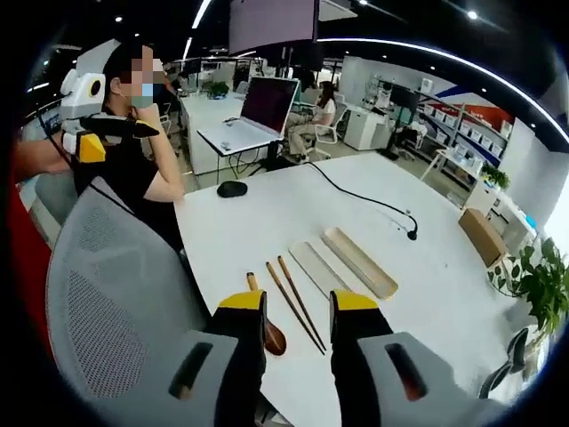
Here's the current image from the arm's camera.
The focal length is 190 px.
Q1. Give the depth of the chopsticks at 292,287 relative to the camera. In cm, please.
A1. 36

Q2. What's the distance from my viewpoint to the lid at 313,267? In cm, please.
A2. 41

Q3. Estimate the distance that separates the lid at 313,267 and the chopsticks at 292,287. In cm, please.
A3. 7

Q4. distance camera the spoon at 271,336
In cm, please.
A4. 27

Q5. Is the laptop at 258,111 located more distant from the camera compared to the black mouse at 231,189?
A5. yes

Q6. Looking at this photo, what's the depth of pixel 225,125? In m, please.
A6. 0.80

